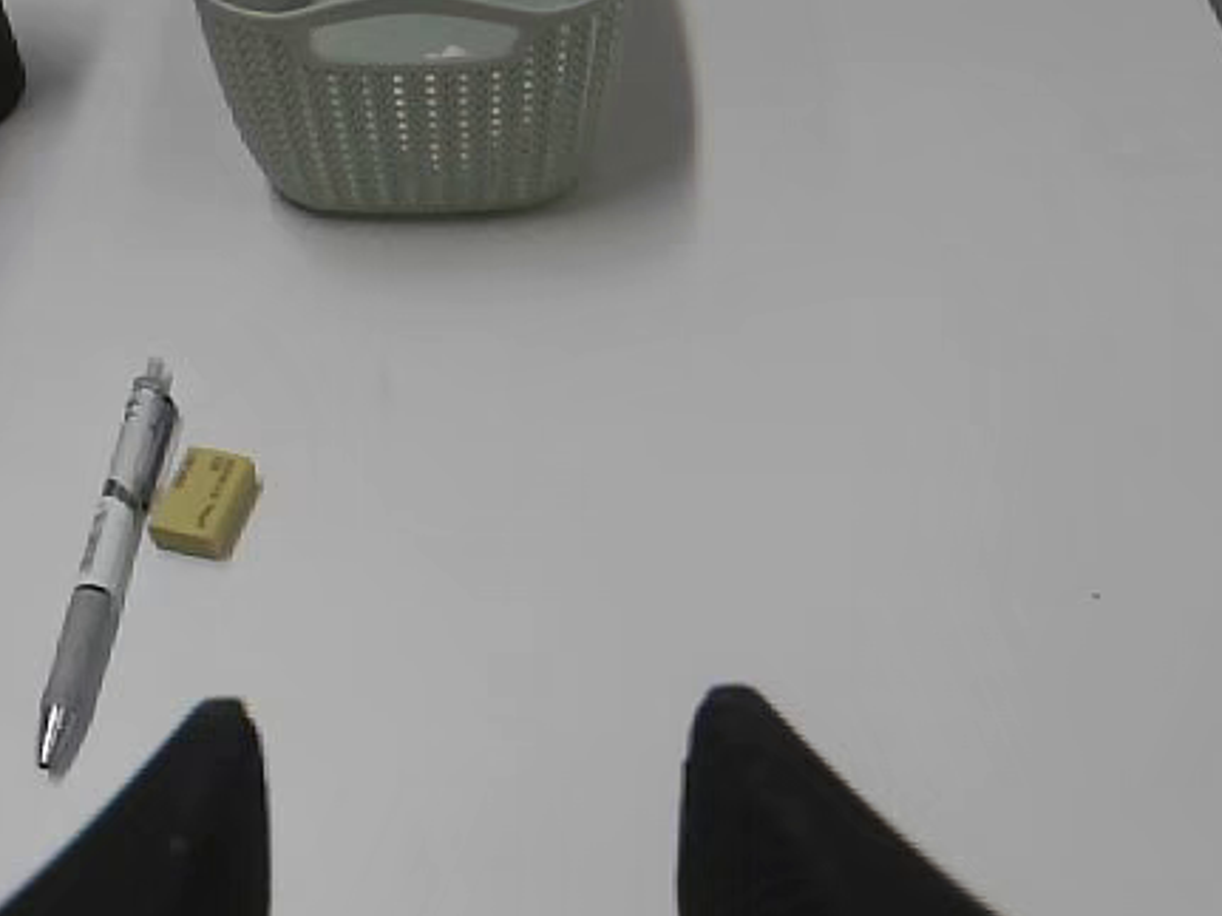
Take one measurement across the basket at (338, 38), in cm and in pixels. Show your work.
Actual size ≈ 12.9 cm
Opposite edges: (211, 46), (616, 46)
Apparent size = 616 − 211 = 405 px
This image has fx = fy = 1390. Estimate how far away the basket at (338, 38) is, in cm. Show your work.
Distance from the camera = focal length × actual size ÷ apparent size = 1390 × 12.9 ÷ 405 = 44.3 cm
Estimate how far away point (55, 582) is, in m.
0.403
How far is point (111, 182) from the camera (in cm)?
51.2
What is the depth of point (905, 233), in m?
0.487
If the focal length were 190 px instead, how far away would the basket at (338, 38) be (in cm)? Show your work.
Distance from the camera = focal length × actual size ÷ apparent size = 190 × 12.9 ÷ 405 = 6.1 cm
